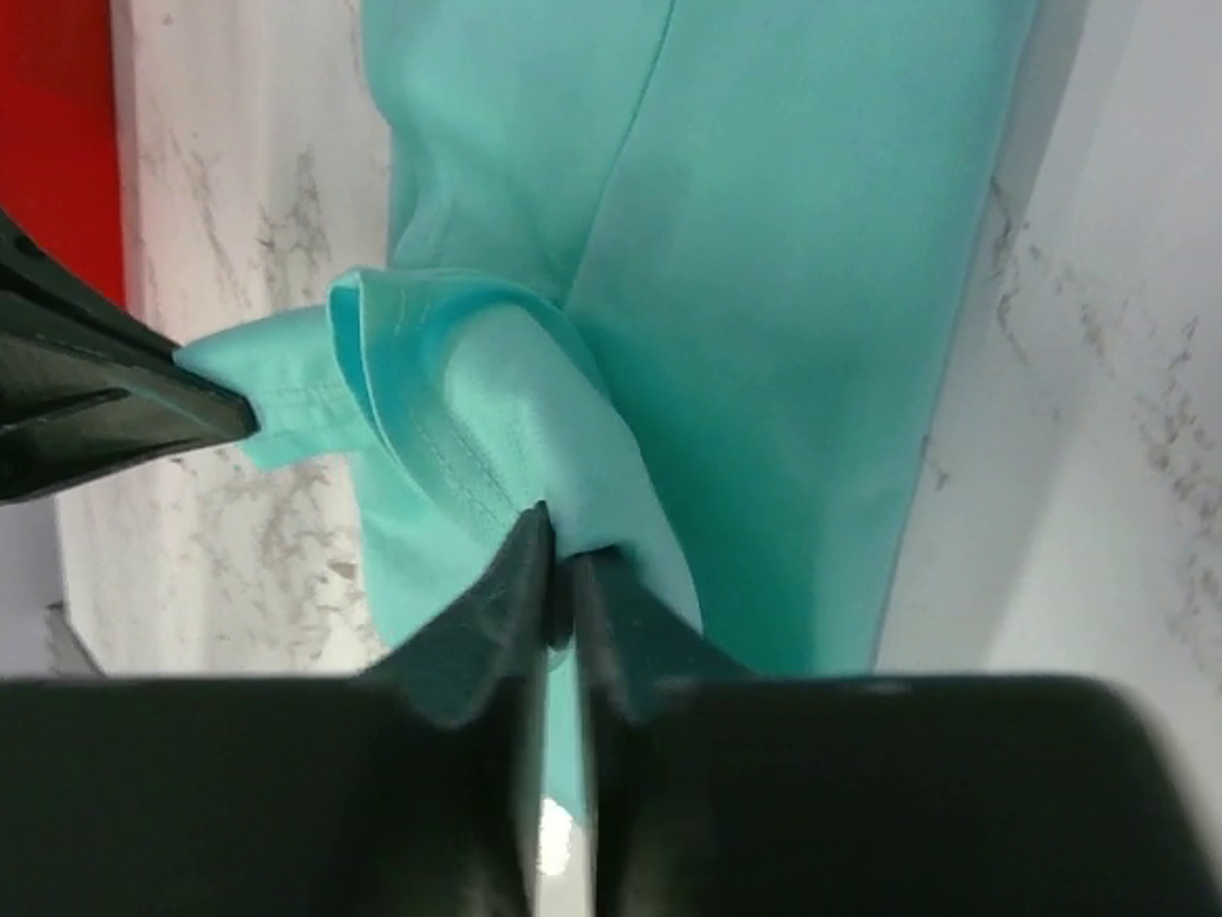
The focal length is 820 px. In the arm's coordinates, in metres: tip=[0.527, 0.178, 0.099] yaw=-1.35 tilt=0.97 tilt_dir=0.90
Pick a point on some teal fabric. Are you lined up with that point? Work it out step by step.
Teal fabric: pixel (695, 141)
Where the gripper would land if lowered straight down: (766, 461)
Offset right in the image ≈ -0.021 m
Offset up in the image ≈ 0.079 m
Image right, in the arm's axes = (cos(yaw), sin(yaw)) = (cos(-1.35), sin(-1.35)) = (0.219, -0.976)
Image up, in the arm's axes = (-sin(yaw), cos(yaw)) = (0.976, 0.219)
Move = offset right × image right + offset up × image up = -0.021 × (0.219, -0.976) + 0.079 × (0.976, 0.219) = (0.073, 0.038) m
Goal = tip + move = (0.527, 0.178) + (0.073, 0.038) = (0.600, 0.216) m
Length of the move = √(0.073² + 0.038²) = 0.082 m
Lined up (within 0.02 m)? 0.082 ≥ 0.02, so no
